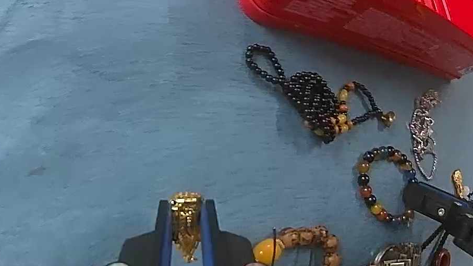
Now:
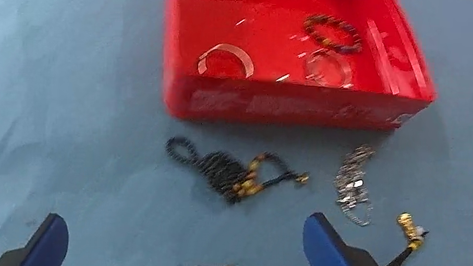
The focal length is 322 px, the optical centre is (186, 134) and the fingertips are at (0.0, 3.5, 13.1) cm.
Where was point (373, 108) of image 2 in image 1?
[455, 51]
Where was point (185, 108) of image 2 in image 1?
[280, 6]
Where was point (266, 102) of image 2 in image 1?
[371, 18]
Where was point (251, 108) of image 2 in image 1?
[351, 23]
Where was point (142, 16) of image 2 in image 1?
out of view
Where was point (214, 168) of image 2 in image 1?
[308, 93]
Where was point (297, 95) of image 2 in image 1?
[401, 16]
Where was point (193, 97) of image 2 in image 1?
out of view
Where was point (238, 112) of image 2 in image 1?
[333, 27]
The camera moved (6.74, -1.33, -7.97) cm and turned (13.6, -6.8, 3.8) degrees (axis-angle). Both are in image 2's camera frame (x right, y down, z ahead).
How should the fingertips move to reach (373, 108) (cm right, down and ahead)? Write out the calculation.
Match in image 1: (455, 51)
Lens distortion: too large to triangulate
Depth by eye ≈ 24.5 cm
Right of the camera ≈ 16.2 cm
Down from the camera ≈ -2.3 cm
From the fingertips = (right, down, depth) − fingertips = (16.2, -2.3, 24.5) − (0.0, 3.5, 13.1) = (16.2, -5.8, 11.4) cm
Would the fingertips close on that exact spot? no
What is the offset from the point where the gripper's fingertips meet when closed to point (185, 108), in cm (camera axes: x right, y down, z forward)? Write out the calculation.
Match in image 1: (280, 6)
Lens distortion: large, but it has little effect on this depth
With the camera's turn undone = (280, 6) rotated by (-13.6, 6.8, -3.8) degrees = (309, 78)
Shift in x = 309 − 185 = 124 px
Pixels from centre = 309 − 186 = 123 px
Depth = (focal length × move right − pixels from centre × move ahead) / shift = (322 × 6.74 − 123 × (-7.97)) / 124 = (2170.28 − (-980.31)) / 124 = 3150.59 / 124 = 25.4 cm
Right of the camera = (x − centre x) × depth / focal length = (185 − 186) × 25.4 / 322 = -0.1 cm
Down from the camera = (y − centre y) × depth / focal length = (108 − 134) × 25.4 / 322 = -2.1 cm
From the fingertips = (right, down, depth) − fingertips = (-0.1, -2.1, 25.4) − (0.0, 3.5, 13.1) = (-0.1, -5.6, 12.3) cm
Would the fingertips close on that exact spot? no
